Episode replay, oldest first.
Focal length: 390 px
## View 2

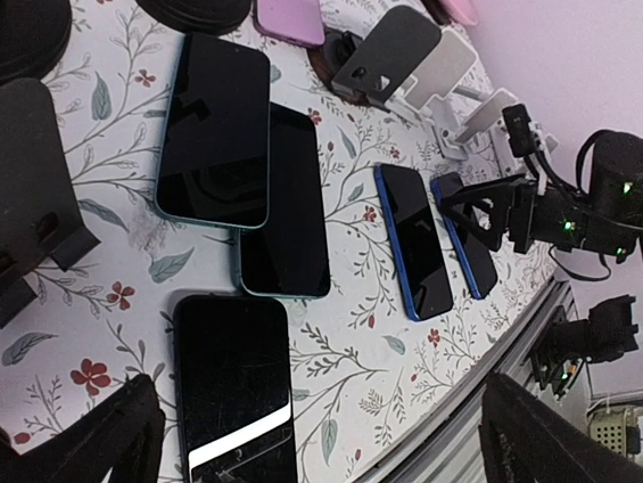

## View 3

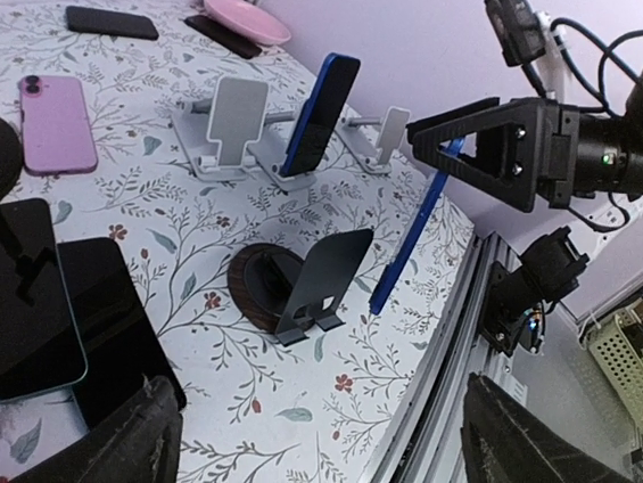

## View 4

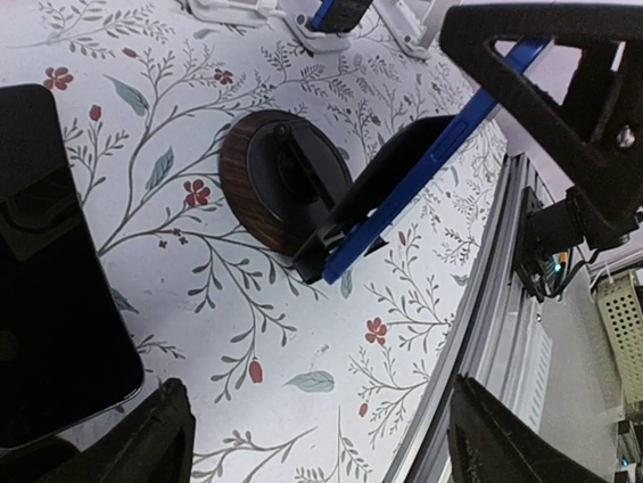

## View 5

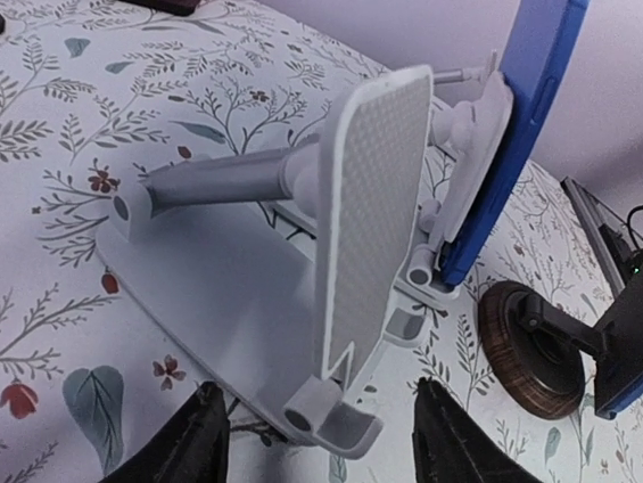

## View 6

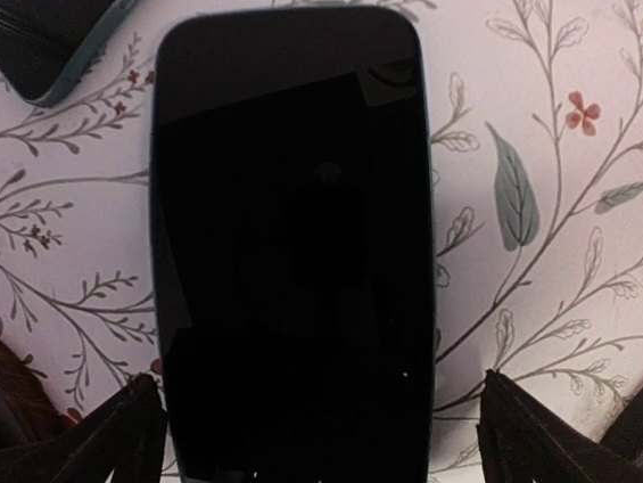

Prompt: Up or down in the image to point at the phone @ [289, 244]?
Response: up

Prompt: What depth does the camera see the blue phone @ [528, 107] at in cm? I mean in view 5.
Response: 12.0

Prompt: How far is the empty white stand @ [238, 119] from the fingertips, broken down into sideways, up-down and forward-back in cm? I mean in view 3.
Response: left by 8.2 / up by 0.3 / forward by 31.2

